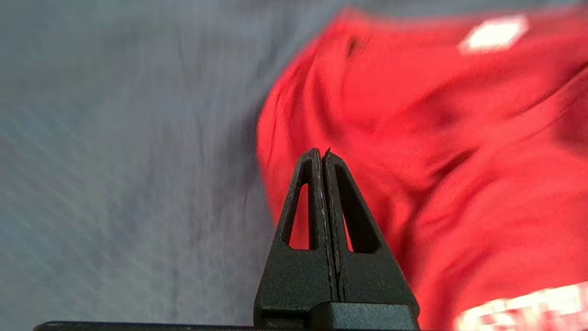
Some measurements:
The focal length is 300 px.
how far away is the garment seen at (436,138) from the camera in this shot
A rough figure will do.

~15 centimeters

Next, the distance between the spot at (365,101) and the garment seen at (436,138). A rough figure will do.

~4 centimeters

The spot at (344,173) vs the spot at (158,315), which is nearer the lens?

The spot at (344,173)

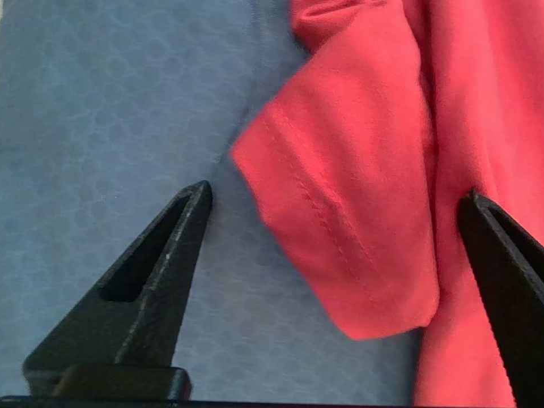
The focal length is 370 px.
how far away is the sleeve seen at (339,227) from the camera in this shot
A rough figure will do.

~12 centimeters

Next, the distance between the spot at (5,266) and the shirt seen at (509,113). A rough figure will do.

~20 centimeters

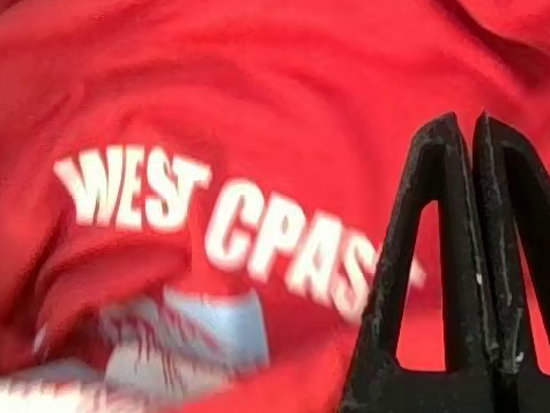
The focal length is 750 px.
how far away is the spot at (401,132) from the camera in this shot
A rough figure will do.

~21 centimeters

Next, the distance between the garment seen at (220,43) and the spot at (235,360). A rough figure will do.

~10 centimeters

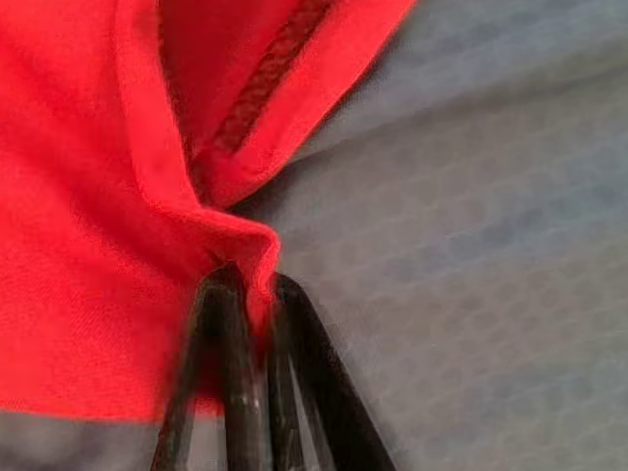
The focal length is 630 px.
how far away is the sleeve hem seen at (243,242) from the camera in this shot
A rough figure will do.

~11 centimeters

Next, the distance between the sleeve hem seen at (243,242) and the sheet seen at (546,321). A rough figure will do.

~9 centimeters

